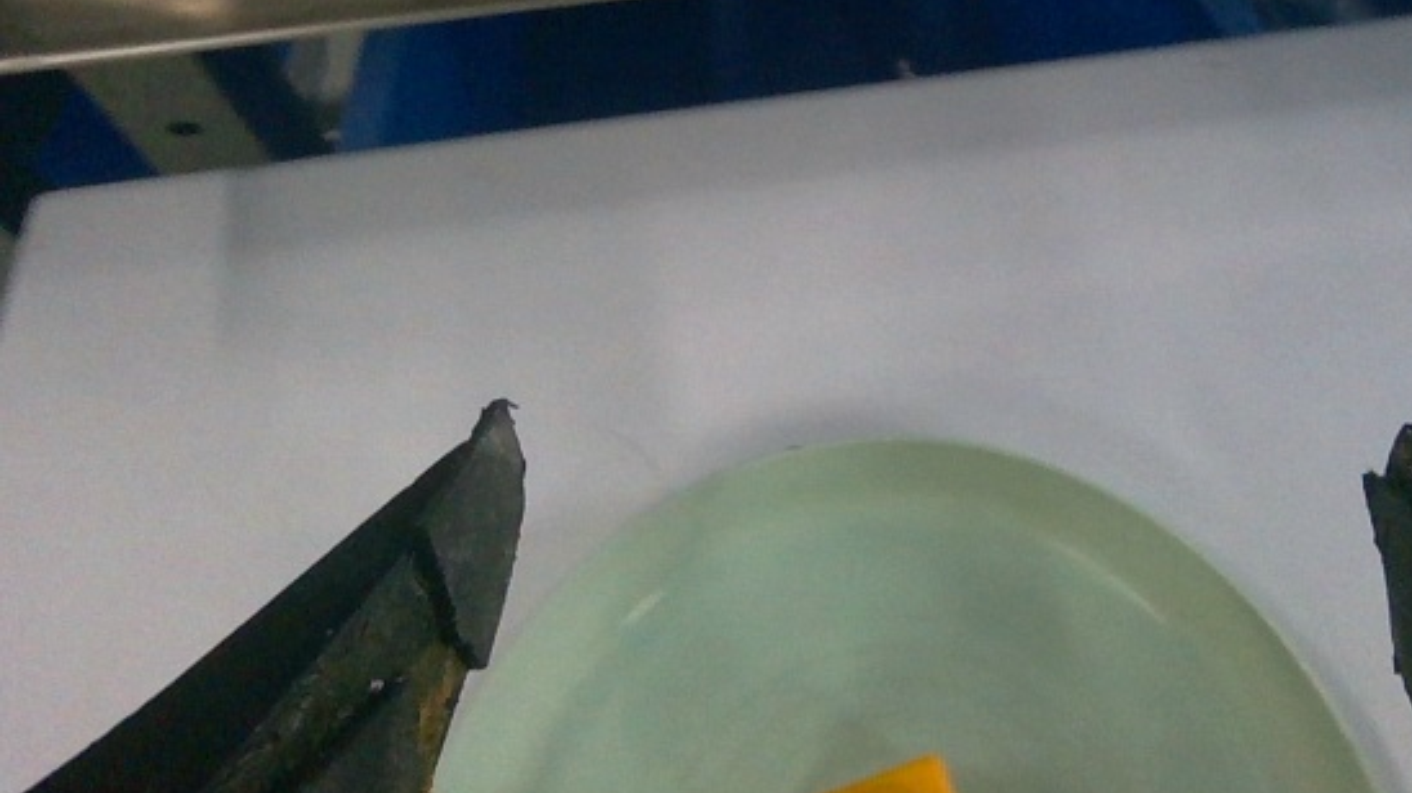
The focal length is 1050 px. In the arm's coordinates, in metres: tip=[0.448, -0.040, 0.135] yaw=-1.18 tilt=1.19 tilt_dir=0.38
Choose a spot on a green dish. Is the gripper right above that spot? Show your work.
Green dish: at (828, 616)
Where the gripper would land: (900, 774)
Error right in the image ≈ -0.014 m
Error up in the image ≈ 0.029 m
Image right, in the arm's axes = (cos(yaw), sin(yaw)) = (cos(-1.18), sin(-1.18)) = (0.381, -0.925)
Image up, in the arm's axes = (-sin(yaw), cos(yaw)) = (0.925, 0.381)
Move = error right × image right + error up × image up = -0.014 × (0.381, -0.925) + 0.029 × (0.925, 0.381) = (0.021, 0.024) m
Target = tip + move = (0.448, -0.040) + (0.021, 0.024) = (0.469, -0.016) m
Distance to move = √(0.021² + 0.024²) = 0.032 m
Lined up (within 0.02 m)? 0.032 ≥ 0.02, so no
